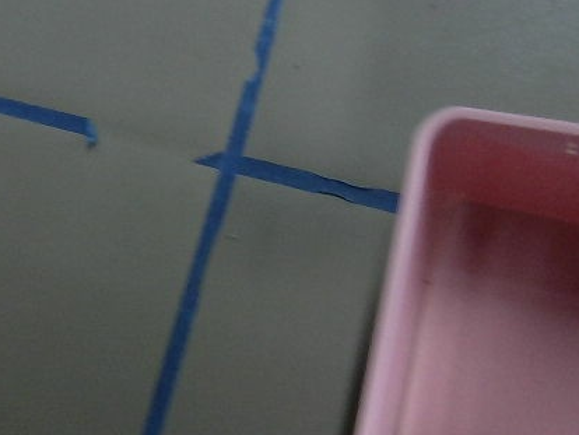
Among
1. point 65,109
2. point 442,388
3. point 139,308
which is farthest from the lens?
point 65,109

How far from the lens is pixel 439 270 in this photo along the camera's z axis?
330mm

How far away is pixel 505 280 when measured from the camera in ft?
1.070

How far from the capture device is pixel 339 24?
1.178ft

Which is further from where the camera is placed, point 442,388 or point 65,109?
point 65,109

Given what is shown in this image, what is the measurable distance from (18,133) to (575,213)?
0.313 metres

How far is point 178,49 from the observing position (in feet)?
1.205

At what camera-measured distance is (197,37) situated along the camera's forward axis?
1.202 feet

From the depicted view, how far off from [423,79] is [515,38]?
0.174 feet

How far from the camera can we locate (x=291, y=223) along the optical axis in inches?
13.25

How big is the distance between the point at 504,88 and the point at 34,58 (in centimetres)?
27.6

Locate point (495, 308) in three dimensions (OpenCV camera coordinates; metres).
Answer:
(0.099, 0.043, 0.325)

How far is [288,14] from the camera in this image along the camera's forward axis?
36.7 centimetres

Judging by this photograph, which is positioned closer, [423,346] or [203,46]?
[423,346]

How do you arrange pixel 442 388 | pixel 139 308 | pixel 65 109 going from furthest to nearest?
pixel 65 109 > pixel 139 308 > pixel 442 388

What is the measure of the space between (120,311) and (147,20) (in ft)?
0.562

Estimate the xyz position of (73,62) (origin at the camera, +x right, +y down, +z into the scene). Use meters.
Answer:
(-0.132, -0.095, 0.382)

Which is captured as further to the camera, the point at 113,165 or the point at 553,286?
the point at 113,165

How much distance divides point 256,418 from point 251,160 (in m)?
0.133

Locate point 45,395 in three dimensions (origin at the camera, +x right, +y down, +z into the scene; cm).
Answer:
(-13.3, 9.7, 34.9)

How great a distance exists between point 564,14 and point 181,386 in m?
0.277

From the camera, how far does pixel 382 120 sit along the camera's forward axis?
0.346 m

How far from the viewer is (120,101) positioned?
0.370 metres
